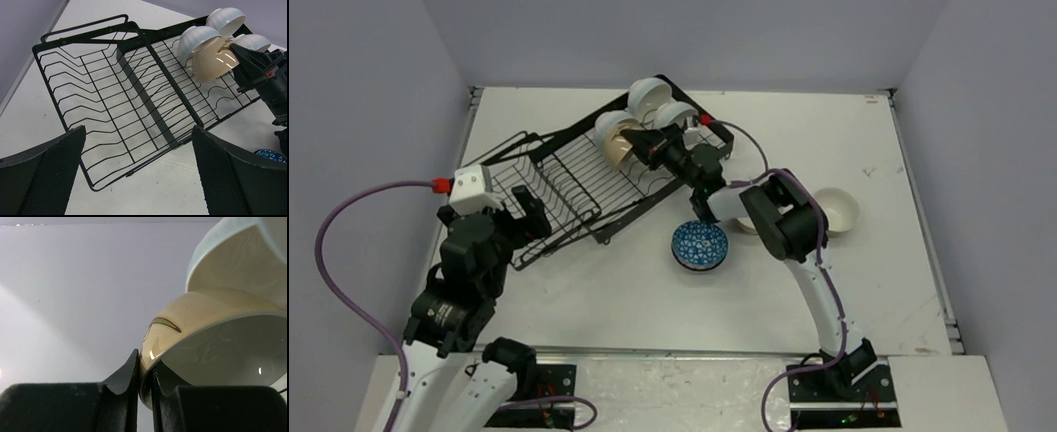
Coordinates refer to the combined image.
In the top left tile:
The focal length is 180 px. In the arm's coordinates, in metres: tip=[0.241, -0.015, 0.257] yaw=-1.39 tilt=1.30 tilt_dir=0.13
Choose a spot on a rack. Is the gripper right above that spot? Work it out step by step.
Rack: pixel (112, 94)
Where the gripper would land: (119, 171)
Gap right in the picture ≈ -0.029 m
Gap up in the picture ≈ 0.181 m
Picture right, in the arm's axes = (cos(yaw), sin(yaw)) = (cos(-1.39), sin(-1.39)) = (0.180, -0.984)
Picture up, in the arm's axes = (-sin(yaw), cos(yaw)) = (0.984, 0.180)
Move = gap right × picture right + gap up × picture up = -0.029 × (0.180, -0.984) + 0.181 × (0.984, 0.180) = (0.173, 0.061) m
New position = tip + move = (0.241, -0.015) + (0.173, 0.061) = (0.414, 0.046) m
Length of the move = √(0.173² + 0.061²) = 0.183 m
Lined up (within 0.02 m)? 0.183 ≥ 0.02, so no
